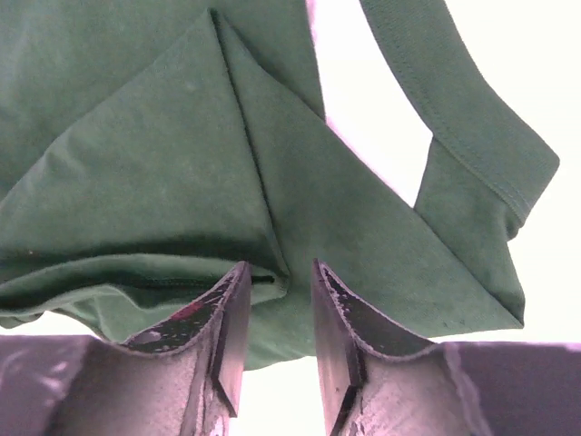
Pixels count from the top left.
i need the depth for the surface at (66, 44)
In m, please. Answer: About 0.159 m from the camera.
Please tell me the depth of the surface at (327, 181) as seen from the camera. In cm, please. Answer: I'd estimate 14.5 cm.
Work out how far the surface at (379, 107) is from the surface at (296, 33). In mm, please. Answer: Close to 41 mm.
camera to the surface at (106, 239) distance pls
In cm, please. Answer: Around 16.9 cm.
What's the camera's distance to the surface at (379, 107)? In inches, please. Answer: It's 5.2 in away.
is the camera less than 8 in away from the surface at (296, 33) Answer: yep
